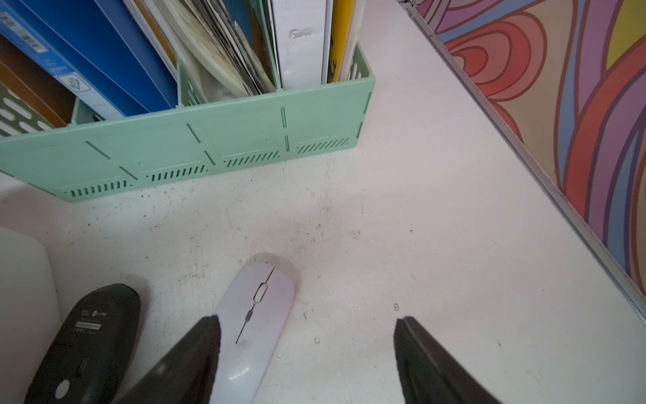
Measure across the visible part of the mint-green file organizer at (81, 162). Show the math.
Real span: about 9.4 cm
Opposite edges: (178, 80), (197, 177)
Apparent span = sqrt((197 - 178)^2 + (177 - 80)^2) = 99 px
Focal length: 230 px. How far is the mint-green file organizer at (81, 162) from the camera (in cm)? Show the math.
Depth = focal length * real span / apparent span = 230 * 9.4 / 99 = 21.8 cm
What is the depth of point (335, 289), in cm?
21.6
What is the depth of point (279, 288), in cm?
20.3
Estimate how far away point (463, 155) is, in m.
0.276
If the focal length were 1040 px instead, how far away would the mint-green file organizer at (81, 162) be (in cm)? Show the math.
Depth = focal length * real span / apparent span = 1040 * 9.4 / 99 = 98.7 cm
